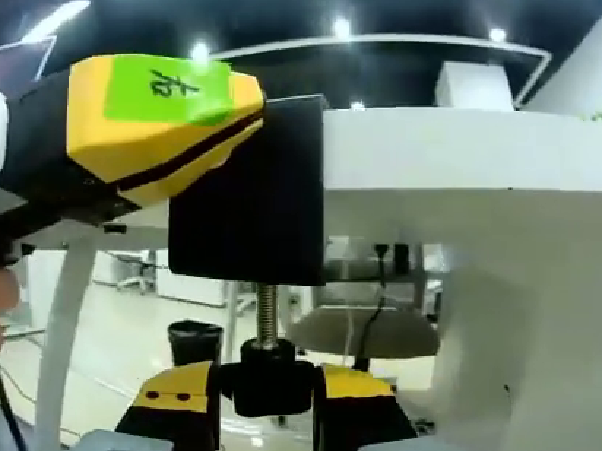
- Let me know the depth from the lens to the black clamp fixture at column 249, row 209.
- It's 0.08 metres away.
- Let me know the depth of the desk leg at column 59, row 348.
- It's 0.39 metres away.
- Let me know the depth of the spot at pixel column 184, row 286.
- It's 2.86 metres away.
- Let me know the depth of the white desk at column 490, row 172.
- It's 0.07 metres away.
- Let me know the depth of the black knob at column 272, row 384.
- It's 0.09 metres away.
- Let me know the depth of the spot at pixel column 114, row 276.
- It's 2.95 metres away.
